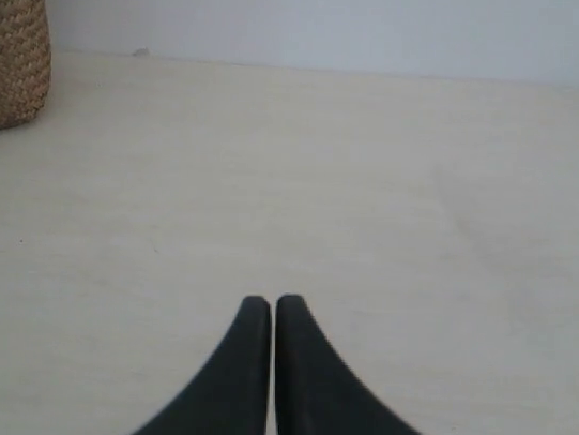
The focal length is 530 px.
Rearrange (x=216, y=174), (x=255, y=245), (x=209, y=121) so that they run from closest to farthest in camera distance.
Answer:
(x=255, y=245) → (x=216, y=174) → (x=209, y=121)

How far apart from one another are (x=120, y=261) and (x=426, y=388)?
0.706 feet

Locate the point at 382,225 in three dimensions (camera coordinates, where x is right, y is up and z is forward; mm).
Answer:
(73, -6, 415)

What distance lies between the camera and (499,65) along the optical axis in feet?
2.08

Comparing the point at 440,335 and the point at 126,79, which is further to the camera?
the point at 126,79

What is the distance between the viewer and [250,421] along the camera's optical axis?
0.07 meters

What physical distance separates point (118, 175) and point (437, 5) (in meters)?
0.40

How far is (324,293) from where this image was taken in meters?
0.35

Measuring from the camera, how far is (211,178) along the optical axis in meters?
0.46

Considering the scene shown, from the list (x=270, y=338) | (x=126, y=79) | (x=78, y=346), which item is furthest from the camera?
(x=126, y=79)

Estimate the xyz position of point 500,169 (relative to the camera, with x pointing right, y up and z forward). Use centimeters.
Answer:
(19.2, 4.4, 48.7)

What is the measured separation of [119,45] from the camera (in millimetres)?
655

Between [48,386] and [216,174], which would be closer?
[48,386]

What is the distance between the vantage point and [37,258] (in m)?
0.37

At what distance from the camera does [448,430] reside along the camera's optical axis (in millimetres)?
283

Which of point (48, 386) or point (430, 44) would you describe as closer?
point (48, 386)

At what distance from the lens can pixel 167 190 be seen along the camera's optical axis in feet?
1.44

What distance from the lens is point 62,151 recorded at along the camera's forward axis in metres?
0.48

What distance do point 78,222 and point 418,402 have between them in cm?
27.2

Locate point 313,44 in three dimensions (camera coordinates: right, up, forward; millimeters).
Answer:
(29, 210, 633)

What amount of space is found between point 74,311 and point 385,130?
0.34 metres

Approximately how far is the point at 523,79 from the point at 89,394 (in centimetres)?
58.8

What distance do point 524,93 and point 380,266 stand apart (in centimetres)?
37.3
